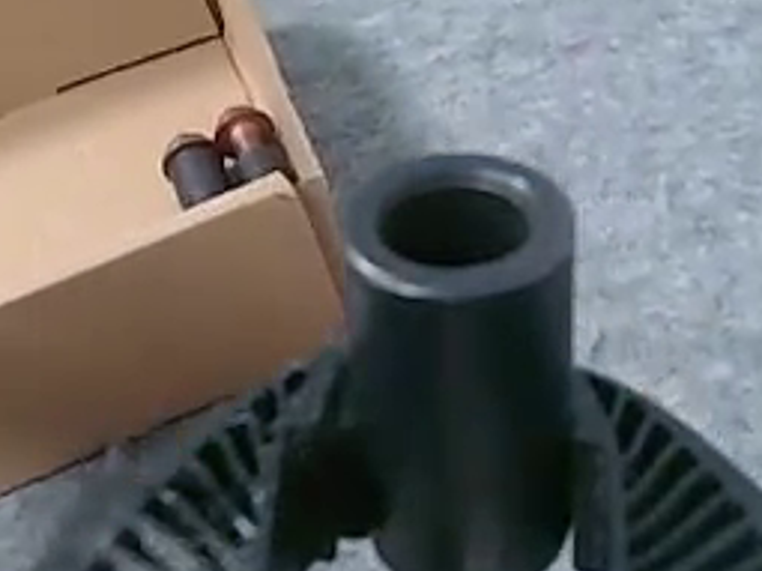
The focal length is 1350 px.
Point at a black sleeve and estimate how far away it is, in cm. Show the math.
Position in the image: (461, 327)
Edge pixels: (348, 373), (572, 376)
Size in the image = √((572 − 348)² + (376 − 373)²) = 224 px
Actual size ≈ 2.0 cm
Distance = focal length × actual size / size in the image = 1350 × 2.0 / 224 = 12.1 cm
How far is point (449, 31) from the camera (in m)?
0.500
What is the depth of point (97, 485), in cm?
37.7
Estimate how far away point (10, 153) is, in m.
0.490
